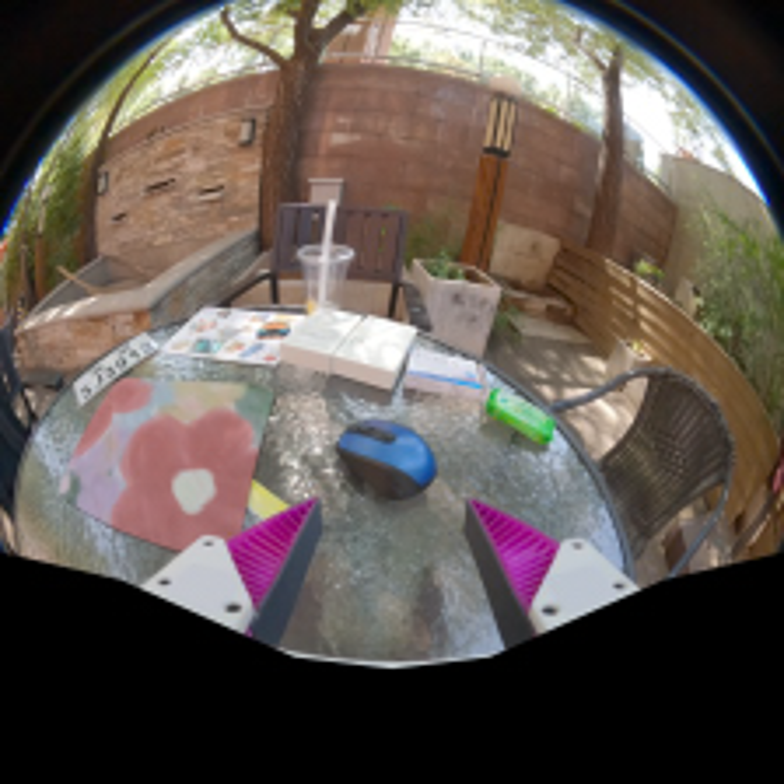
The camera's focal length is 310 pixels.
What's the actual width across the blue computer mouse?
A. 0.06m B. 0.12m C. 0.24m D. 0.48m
A
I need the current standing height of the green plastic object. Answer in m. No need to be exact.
0.02m
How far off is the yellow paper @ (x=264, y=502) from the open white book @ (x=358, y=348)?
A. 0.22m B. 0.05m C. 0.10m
A
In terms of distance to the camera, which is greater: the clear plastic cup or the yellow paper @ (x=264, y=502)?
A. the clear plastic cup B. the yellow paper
A
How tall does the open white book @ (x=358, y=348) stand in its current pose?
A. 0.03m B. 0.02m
A
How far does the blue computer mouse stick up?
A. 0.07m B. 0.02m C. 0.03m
C
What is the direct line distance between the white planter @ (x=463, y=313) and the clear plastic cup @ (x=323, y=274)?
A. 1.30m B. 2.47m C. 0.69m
A
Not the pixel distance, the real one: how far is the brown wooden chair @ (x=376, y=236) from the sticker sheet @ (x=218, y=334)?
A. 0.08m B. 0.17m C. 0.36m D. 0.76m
D
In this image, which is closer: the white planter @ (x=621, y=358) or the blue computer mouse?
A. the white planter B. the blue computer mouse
B
